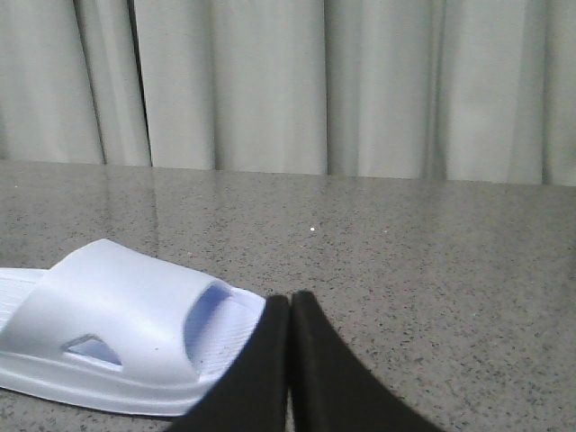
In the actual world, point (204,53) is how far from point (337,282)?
41.1 cm
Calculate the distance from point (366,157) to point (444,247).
24.4 cm
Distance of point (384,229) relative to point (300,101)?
24.3 cm
